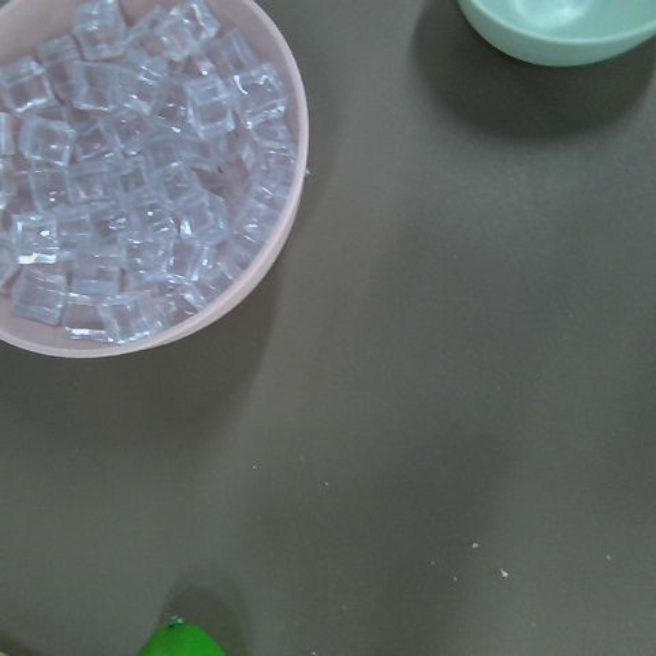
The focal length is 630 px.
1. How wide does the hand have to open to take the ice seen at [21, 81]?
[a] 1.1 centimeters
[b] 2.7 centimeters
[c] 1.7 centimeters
b
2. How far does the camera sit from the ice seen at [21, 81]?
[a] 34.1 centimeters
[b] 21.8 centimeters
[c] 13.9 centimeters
a
